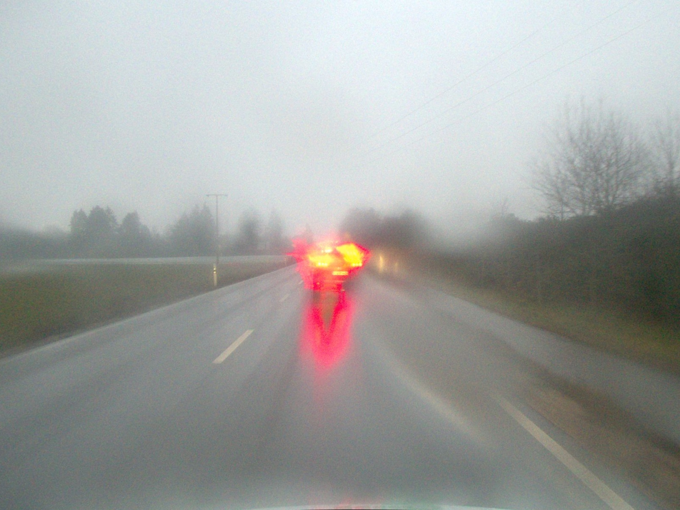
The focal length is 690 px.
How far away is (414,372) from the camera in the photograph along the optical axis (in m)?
8.88

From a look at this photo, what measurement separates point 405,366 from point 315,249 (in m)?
12.6

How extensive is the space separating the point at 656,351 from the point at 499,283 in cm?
1952

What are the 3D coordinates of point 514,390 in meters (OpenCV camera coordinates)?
(1.91, 1.42, 7.52)

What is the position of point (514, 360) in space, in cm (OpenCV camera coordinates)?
(286, 166, 1123)

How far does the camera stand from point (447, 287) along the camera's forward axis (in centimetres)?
3477

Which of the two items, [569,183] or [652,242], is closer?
[652,242]

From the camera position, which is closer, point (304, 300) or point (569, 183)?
point (304, 300)

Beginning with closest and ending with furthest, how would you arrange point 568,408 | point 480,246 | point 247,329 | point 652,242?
point 568,408 → point 247,329 → point 652,242 → point 480,246

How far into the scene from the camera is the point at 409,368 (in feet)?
30.0

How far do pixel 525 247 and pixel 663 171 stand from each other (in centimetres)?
812

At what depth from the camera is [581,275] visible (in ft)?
70.5

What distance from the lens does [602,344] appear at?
1360cm

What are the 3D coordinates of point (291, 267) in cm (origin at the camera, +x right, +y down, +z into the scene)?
(-151, 36, 2140)

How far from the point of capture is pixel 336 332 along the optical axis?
842 inches

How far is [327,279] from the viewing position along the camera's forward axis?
21.4 metres

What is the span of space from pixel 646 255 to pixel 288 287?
1059cm

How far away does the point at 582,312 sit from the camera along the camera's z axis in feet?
63.1

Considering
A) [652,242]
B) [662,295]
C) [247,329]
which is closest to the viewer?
[247,329]

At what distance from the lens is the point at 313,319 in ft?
70.4

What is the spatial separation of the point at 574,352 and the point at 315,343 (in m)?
10.5

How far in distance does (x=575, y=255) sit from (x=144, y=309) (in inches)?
544

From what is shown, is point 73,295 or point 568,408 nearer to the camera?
point 568,408
